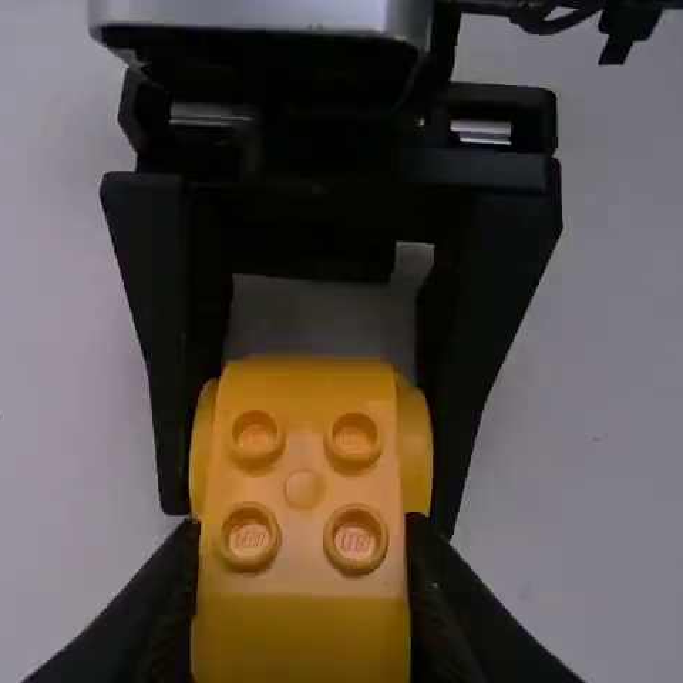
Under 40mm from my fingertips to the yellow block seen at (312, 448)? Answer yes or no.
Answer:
Yes.
